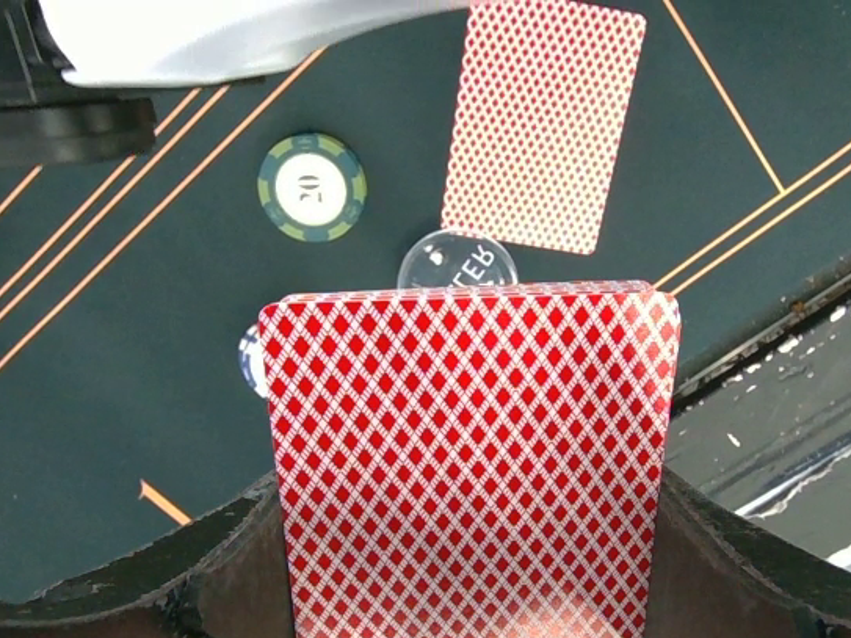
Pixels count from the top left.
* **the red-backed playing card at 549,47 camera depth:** 24.3 centimetres
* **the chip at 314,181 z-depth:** 25.6 centimetres
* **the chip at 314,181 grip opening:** 4.0 centimetres
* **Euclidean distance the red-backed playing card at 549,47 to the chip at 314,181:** 9.9 centimetres
